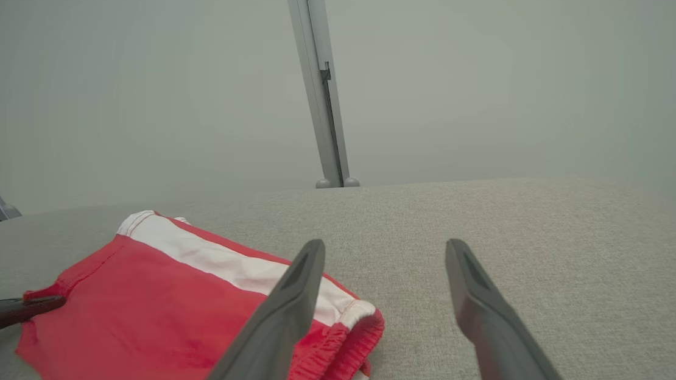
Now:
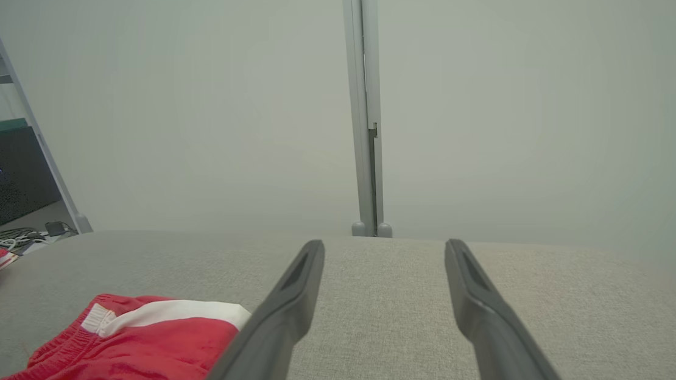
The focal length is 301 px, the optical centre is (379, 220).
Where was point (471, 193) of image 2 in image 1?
[439, 136]
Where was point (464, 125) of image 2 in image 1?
[426, 58]
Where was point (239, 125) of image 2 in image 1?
[169, 78]
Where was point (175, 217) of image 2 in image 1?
[116, 195]
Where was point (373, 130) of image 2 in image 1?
[325, 72]
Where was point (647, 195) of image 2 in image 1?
[616, 123]
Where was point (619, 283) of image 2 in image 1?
[600, 204]
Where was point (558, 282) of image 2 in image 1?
[538, 210]
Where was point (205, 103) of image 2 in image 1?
[125, 55]
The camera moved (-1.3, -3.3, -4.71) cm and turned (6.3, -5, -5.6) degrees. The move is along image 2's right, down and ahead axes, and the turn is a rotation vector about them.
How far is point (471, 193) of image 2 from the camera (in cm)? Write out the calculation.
Match in image 1: (439, 136)
Lens distortion: small
Without the rotation = (439, 136) rotated by (-6.3, 5, 5.6) degrees = (471, 177)
Disparity in y = 177 - 193 = -16 px
Pixels from centre = 177 - 220 = -43 px
Depth = (focal length * move down - pixels from centre * move ahead) / disparity = (301 * (-3.3) - (-43) * (-4.71)) / (-16) = (-993.3 - 202.53) / (-16) = -1195.83 / (-16) = 74.7 cm
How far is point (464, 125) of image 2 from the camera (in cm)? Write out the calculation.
Match in image 1: (426, 58)
Lens distortion: small
Without the rotation = (426, 58) rotated by (-6.3, 5, 5.6) degrees = (464, 102)
Disparity in y = 102 - 125 = -23 px
Pixels from centre = 102 - 220 = -118 px
Depth = (focal length * move down - pixels from centre * move ahead) / disparity = (301 * (-3.3) - (-118) * (-4.71)) / (-23) = (-993.3 - 555.78) / (-23) = -1549.08 / (-23) = 67.4 cm
